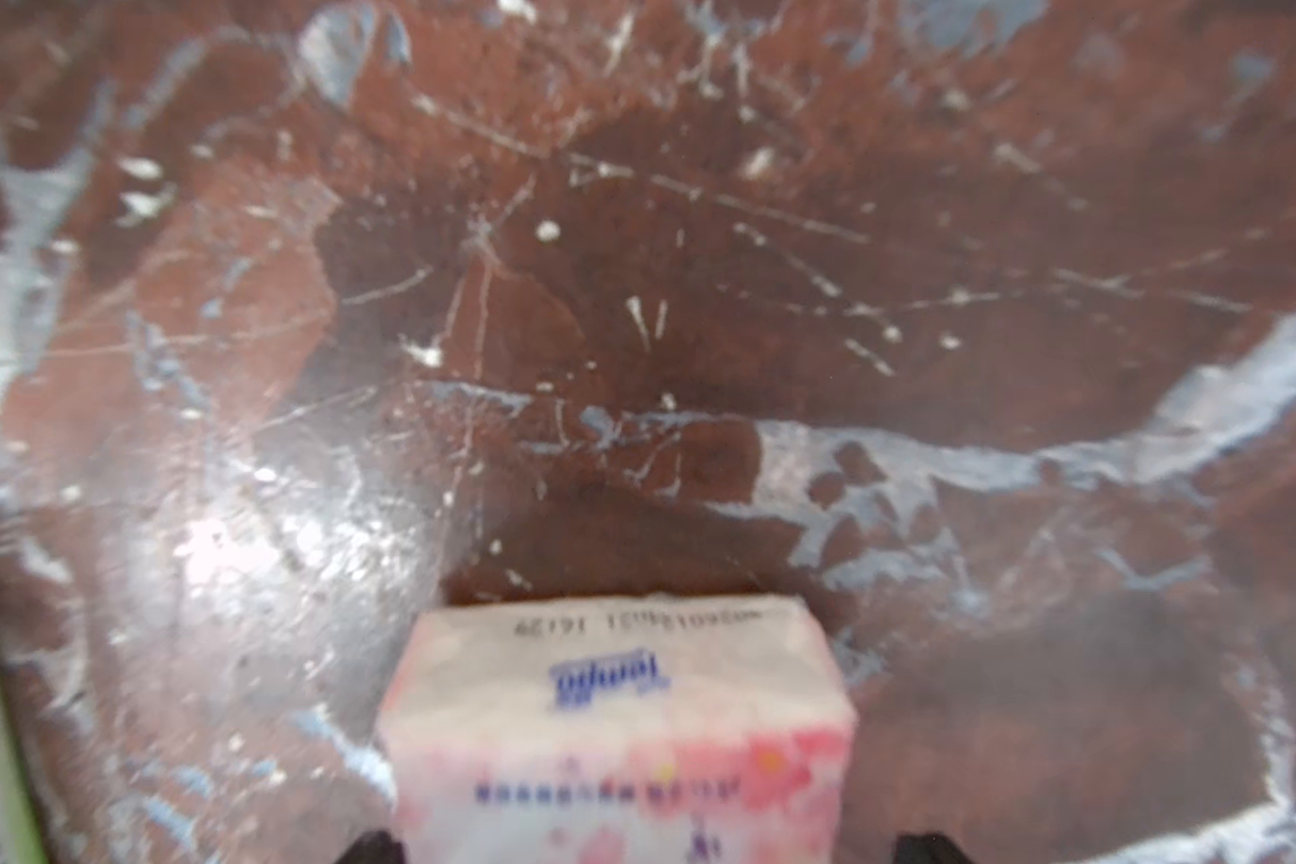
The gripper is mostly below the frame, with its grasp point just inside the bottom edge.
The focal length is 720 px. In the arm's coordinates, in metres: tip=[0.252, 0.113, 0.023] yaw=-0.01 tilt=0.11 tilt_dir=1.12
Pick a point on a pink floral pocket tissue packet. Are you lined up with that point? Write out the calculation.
Pink floral pocket tissue packet: at (619, 741)
Going straight down, the gripper lands at: (652, 858)
Error right in the picture: about -0.004 m
Error up in the picture: about 0.026 m
Picture right, in the arm's axes = (cos(yaw), sin(yaw)) = (cos(-0.01), sin(-0.01)) = (1.000, -0.010)
Picture up, in the arm's axes = (-sin(yaw), cos(yaw)) = (0.010, 1.000)
Move = error right * picture right + error up * picture up = -0.004 * (1.000, -0.010) + 0.026 * (0.010, 1.000) = (-0.004, 0.026) m
Target = tip + move = (0.252, 0.113) + (-0.004, 0.026) = (0.248, 0.139) m
Length of the move = sqrt((-0.004)^2 + 0.026^2) = 0.026 m
Lined up (within 0.02 m)? 0.026 >= 0.02, so no
